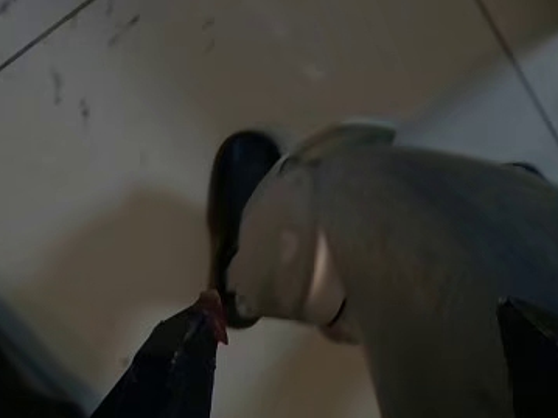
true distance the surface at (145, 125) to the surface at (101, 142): 4.4 centimeters
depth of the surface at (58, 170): 60.5 centimeters
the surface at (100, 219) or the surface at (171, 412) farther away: the surface at (100, 219)
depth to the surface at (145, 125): 60.7 centimeters
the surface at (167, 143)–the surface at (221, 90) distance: 7.3 centimeters
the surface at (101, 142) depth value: 60.5 centimeters
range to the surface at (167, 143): 61.2 centimeters
